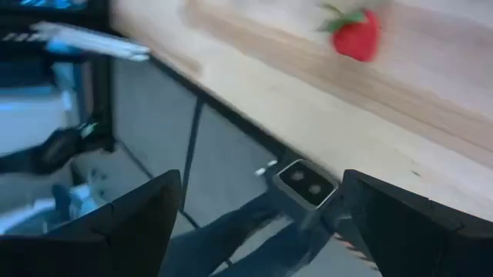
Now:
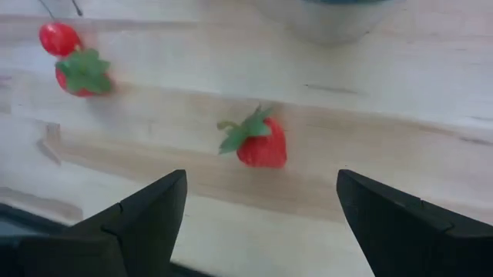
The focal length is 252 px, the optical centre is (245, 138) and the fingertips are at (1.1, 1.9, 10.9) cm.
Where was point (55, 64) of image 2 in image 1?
out of view
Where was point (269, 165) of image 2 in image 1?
[356, 56]
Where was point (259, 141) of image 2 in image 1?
[354, 29]
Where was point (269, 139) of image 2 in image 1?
[363, 30]
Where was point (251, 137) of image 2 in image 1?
[348, 24]
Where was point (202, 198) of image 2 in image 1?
[290, 77]
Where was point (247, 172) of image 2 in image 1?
[333, 61]
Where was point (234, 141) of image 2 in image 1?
[333, 25]
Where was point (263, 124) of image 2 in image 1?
[361, 12]
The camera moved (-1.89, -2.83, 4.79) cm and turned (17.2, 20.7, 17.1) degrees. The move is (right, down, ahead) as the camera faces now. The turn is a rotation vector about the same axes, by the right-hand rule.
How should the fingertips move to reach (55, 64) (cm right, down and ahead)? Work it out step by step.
In image 1: out of view, so can't triangulate
Estimated depth: about 17.3 cm
Right of the camera: about -13.2 cm
Down from the camera: about -5.2 cm
Offset = (right, down, depth) - fingertips = (-13.2, -5.2, 17.3) - (1.1, 1.9, 10.9) = (-14.3, -7.1, 6.4) cm
Between the fingers? no
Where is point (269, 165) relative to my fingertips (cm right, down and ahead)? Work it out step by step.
In image 1: (356, 56)
Lens distortion: small
Corrected for the turn = (356, 56) rotated by (-17.2, -20.7, -17.1) degrees = (242, 124)
Shift in y = 124 - 165 = -41 px
Pixels from centre = 124 - 138 = -14 px
Depth = (focal length * move down - pixels from centre * move ahead) / shift = (252 * (-2.83) - (-14) * 4.79) / (-41) = (-713.16 - (-67.06)) / (-41) = -646.1 / (-41) = 15.8 cm
Right of the camera = (x - centre x) * depth / focal length = (269 - 245) * 15.8 / 252 = 1.5 cm
Down from the camera = (y - centre y) * depth / focal length = (165 - 138) * 15.8 / 252 = 1.7 cm
Offset = (right, down, depth) - fingertips = (1.5, 1.7, 15.8) - (1.1, 1.9, 10.9) = (0.4, -0.2, 4.9) cm
Between the fingers? no
